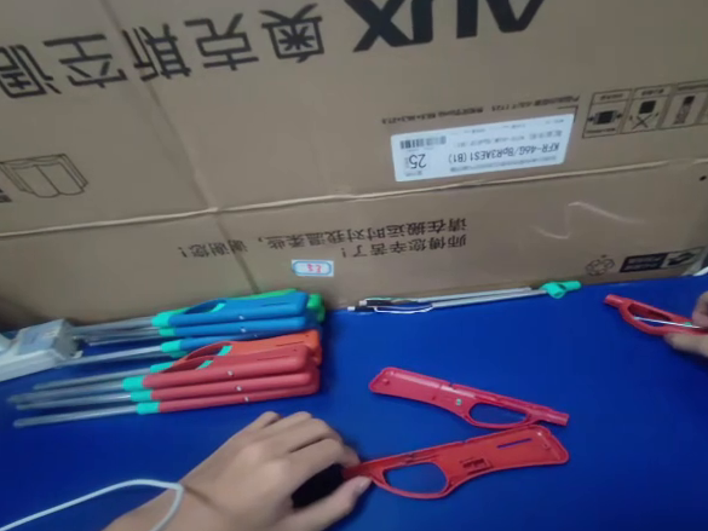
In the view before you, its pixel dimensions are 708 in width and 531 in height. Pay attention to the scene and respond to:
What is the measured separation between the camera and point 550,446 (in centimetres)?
24.1

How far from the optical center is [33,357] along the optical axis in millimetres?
411

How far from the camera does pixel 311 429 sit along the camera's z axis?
9.34 inches

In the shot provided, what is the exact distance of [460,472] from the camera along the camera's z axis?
233 mm

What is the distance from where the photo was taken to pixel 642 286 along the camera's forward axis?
41.8 centimetres

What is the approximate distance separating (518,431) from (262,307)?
0.842 ft

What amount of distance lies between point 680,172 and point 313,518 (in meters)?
0.459

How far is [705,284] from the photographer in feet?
1.336

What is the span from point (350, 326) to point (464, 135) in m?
0.260

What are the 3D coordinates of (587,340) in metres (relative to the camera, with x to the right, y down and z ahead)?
(0.220, 0.094, 0.343)

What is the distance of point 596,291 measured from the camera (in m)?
0.420

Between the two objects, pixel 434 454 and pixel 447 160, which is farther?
pixel 447 160

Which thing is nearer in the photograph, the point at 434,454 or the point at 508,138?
the point at 434,454

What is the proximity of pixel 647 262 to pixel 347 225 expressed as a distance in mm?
340

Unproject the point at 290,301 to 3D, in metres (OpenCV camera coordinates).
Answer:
(-0.059, 0.046, 0.367)

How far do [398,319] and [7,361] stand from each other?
1.341ft

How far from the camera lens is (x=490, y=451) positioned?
0.244 metres

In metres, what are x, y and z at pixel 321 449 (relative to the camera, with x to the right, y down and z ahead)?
(-0.020, 0.148, 0.219)

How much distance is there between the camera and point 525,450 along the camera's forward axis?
0.242m

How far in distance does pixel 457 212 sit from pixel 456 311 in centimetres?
14.2
